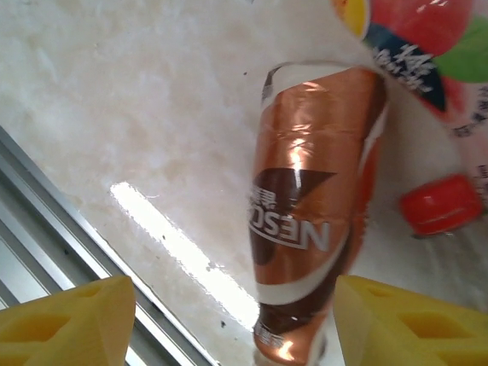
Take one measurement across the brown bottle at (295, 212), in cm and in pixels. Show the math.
True size ≈ 5.0 cm
Endpoints: (249, 207), (364, 221)
Size in the image = √((364 - 249)² + (221 - 207)²) = 116 px
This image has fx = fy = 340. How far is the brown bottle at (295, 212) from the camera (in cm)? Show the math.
Depth = focal length × true size / size in the image = 340 × 5.0 / 116 = 14.7 cm
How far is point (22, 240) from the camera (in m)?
0.224
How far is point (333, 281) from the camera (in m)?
0.144
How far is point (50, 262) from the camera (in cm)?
21.9
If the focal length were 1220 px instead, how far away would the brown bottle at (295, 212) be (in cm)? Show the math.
Depth = focal length × true size / size in the image = 1220 × 5.0 / 116 = 52.6 cm
